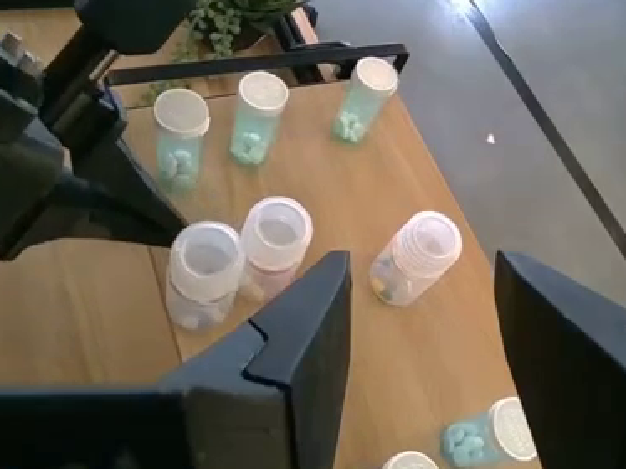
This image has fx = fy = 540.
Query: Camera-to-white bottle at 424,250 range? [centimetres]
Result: 27.7
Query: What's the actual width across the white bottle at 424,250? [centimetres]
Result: 3.2
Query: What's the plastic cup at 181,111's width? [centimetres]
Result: 2.2
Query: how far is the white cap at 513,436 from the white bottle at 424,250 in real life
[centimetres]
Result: 9.4
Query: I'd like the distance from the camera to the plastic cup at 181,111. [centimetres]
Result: 26.7
